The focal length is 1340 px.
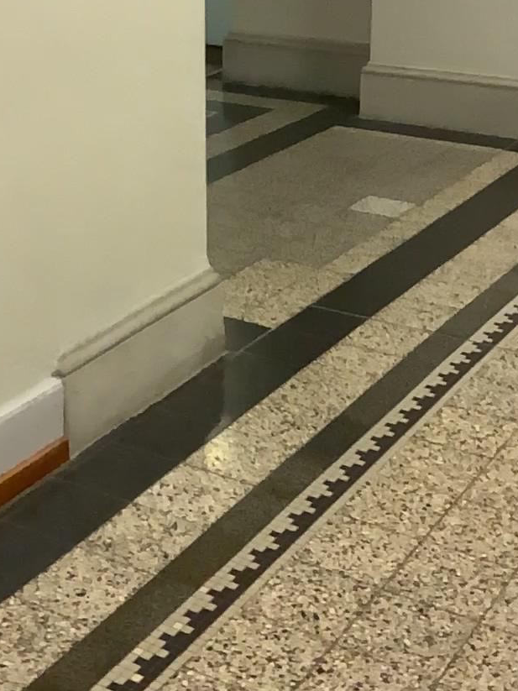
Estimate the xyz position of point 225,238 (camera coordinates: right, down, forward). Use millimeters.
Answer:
(-114, -356, 4481)

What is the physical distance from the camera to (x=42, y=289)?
3031mm

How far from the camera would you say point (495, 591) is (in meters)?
2.70

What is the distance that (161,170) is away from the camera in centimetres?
340

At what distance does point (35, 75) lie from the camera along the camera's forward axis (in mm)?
2834

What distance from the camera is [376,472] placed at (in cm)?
313

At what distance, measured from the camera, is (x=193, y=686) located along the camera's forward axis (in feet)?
7.99

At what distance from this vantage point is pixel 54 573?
2740 millimetres

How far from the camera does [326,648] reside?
8.32ft

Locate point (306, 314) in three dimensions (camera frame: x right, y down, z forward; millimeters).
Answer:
(140, -91, 3940)

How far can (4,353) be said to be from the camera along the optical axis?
2.95 m
